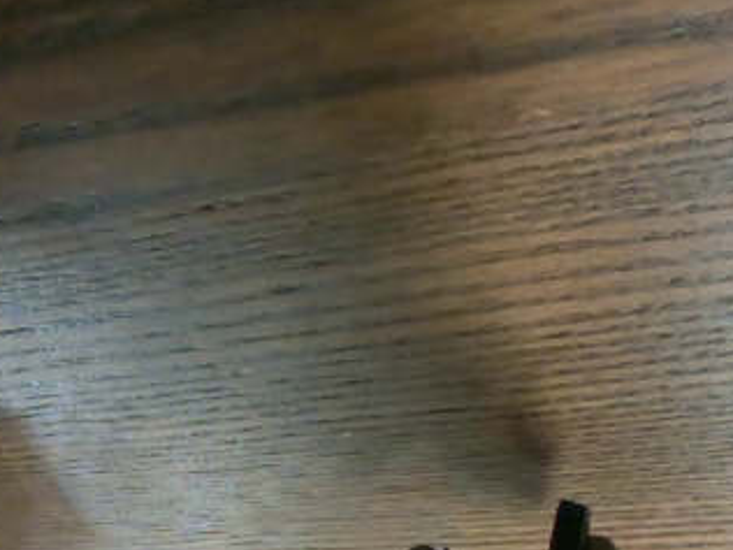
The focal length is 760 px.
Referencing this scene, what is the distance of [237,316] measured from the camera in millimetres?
101

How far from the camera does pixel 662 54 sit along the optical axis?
0.07 metres

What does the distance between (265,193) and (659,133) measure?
45mm

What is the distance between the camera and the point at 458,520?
110mm

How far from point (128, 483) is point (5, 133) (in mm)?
57

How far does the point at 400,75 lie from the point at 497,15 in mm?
12

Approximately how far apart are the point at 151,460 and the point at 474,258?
2.49 inches

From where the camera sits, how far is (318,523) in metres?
0.12

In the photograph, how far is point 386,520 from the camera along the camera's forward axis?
0.11m

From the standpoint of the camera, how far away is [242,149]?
89 millimetres

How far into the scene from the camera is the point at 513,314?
0.296ft

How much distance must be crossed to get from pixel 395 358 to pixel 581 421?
0.03 m

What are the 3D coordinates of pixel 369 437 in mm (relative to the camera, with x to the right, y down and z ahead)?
(1, 23, 106)

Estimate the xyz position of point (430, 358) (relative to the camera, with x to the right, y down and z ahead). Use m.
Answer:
(0.008, 0.011, 0.097)

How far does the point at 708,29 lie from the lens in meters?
0.07

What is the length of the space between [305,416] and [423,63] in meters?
0.05

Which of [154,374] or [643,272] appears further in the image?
[154,374]

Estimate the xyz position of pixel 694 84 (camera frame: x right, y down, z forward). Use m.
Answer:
(0.033, -0.019, 0.072)

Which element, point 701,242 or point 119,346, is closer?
point 701,242

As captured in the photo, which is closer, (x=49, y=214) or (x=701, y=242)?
(x=701, y=242)

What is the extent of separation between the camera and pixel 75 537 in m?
0.13
